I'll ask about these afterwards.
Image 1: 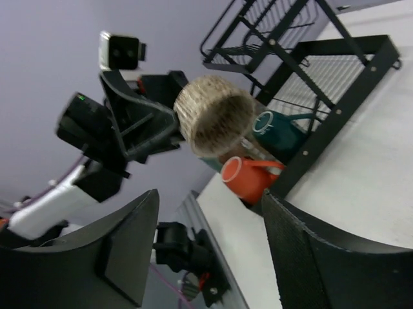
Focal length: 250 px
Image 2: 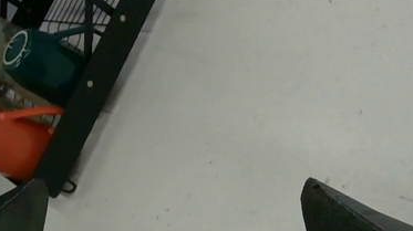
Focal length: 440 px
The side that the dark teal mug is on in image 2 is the left.
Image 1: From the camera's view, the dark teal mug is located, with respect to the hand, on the right.
